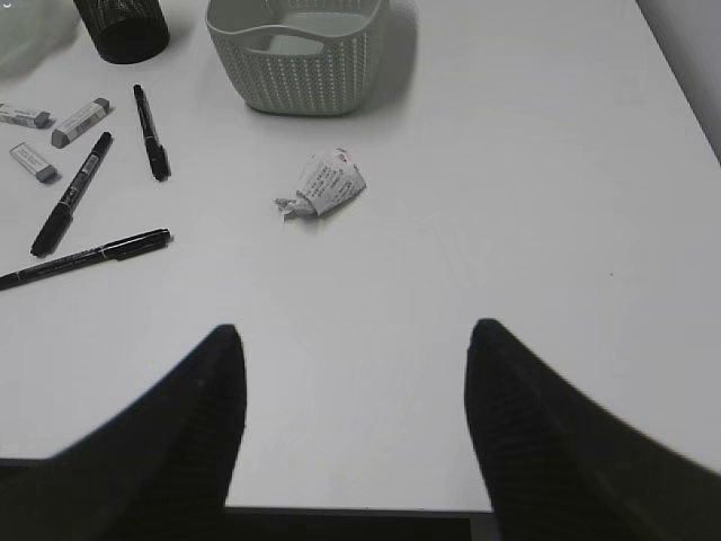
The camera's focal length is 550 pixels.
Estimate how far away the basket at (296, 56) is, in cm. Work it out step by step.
True size ≈ 13.8 cm
Edge pixels: (220, 58), (380, 58)
Size in pixels = 380 − 220 = 160 px
Depth = focal length × true size / size in pixels = 550 × 13.8 / 160 = 47.4 cm
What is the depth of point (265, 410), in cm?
34.4
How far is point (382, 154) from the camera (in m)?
0.48
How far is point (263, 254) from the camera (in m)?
0.42
